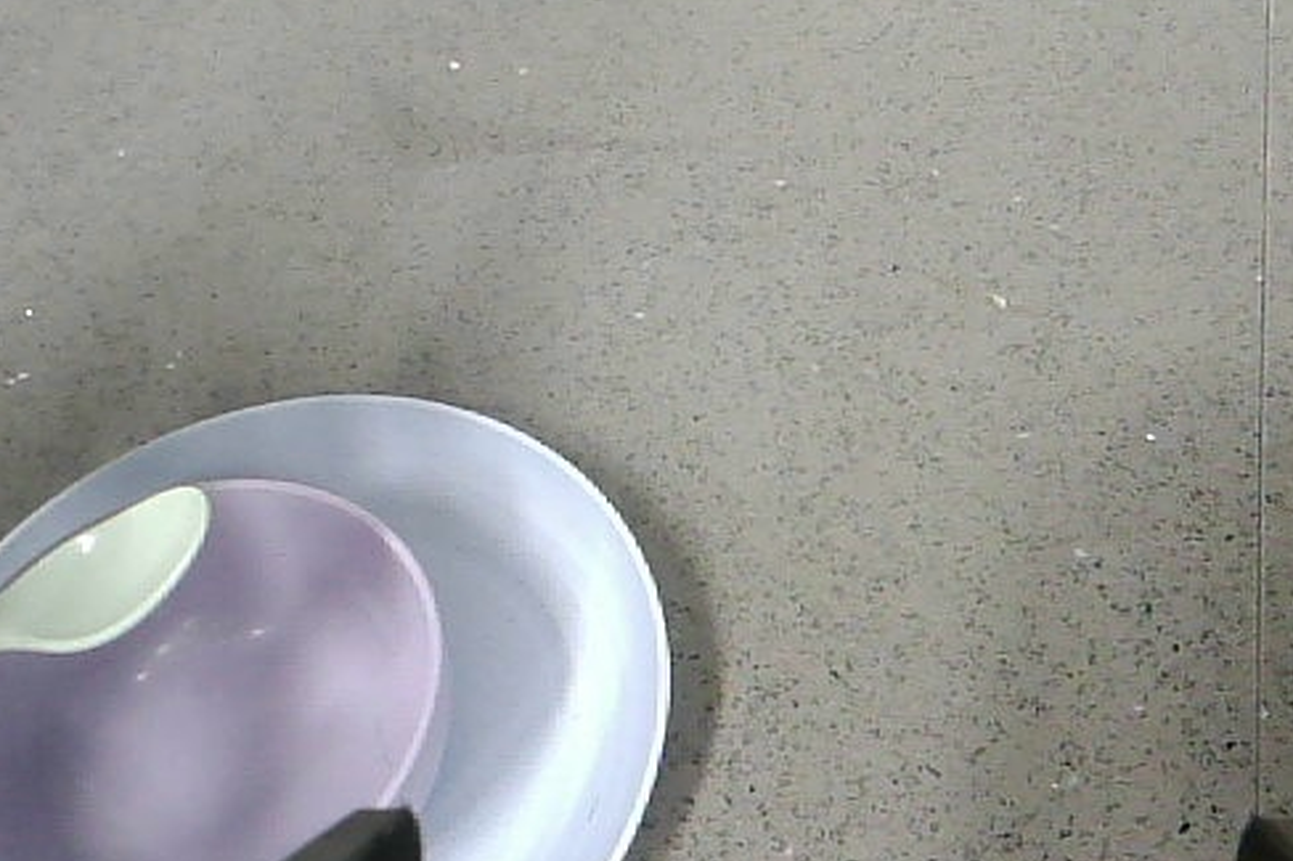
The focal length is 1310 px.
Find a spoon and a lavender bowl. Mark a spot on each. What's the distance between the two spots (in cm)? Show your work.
Spoon: at (104, 581), depth ≈ 38.0 cm
Lavender bowl: at (168, 756), depth ≈ 38.1 cm
Difference across the image ≈ 5.4 cm
Depth difference = 38.1 - 38.0 = 0.1 cm
Distance = √(difference across the image² + depth difference²) = √(5.4² + 0.1²) = 5.4 cm
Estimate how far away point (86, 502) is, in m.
0.415
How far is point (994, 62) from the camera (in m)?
0.547
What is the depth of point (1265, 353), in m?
0.454
